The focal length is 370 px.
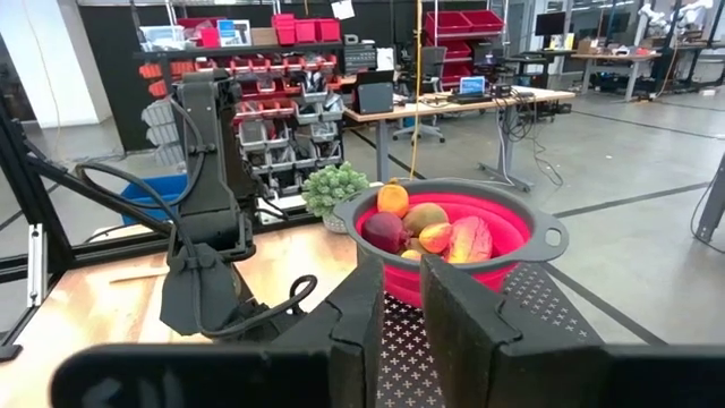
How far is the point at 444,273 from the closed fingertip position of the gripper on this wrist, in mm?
22

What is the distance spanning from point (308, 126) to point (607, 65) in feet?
20.04

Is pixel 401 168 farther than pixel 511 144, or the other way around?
pixel 401 168

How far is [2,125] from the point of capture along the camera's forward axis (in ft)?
1.97

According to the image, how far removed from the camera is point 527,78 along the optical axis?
16.298 feet

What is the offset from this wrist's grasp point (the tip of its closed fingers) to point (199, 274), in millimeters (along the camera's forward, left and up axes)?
(212, 155, -43)

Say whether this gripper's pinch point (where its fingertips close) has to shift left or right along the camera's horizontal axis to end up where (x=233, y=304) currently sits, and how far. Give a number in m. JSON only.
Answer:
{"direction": "left", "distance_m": 0.125}

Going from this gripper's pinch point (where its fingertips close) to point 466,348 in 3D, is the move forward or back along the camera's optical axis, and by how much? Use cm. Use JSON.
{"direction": "back", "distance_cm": 3.9}

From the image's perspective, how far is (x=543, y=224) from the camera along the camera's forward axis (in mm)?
355

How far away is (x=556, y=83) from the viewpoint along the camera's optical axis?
597.5cm

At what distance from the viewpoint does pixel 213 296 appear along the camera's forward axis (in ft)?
1.04

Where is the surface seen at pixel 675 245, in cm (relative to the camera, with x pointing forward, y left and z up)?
(224.1, -192.8, -24.7)

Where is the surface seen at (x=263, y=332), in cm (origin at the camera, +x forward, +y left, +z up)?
(35.7, 9.9, -12.4)

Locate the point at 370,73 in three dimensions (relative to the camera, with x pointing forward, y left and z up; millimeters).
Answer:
(2334, -43, 845)

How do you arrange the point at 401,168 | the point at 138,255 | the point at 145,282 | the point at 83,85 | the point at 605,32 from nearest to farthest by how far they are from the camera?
the point at 145,282
the point at 138,255
the point at 401,168
the point at 83,85
the point at 605,32

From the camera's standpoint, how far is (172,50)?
2.38 meters

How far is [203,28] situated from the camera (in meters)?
2.16

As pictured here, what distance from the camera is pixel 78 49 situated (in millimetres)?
4285

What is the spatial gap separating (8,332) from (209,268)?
50.5cm

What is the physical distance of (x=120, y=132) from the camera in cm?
423.4

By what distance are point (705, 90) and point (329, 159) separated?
6.59 m

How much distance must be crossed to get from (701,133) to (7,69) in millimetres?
8077

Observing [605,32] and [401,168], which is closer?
[401,168]

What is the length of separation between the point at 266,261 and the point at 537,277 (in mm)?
501

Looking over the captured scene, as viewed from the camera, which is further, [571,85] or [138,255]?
[571,85]

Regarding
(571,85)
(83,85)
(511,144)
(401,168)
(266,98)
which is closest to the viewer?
(266,98)

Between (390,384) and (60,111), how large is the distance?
5.72 meters
